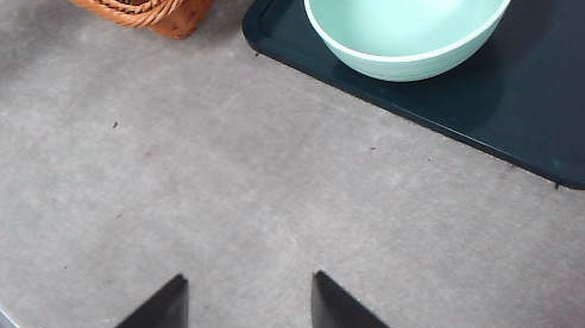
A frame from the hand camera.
[request] Would turning the camera to the right make the basket at column 170, row 4 drift toward the edge of the frame?
[reply] yes
[request] If this photo were rotated 180 degrees, would the dark tray at column 532, row 99 end up right of centre?
[reply] no
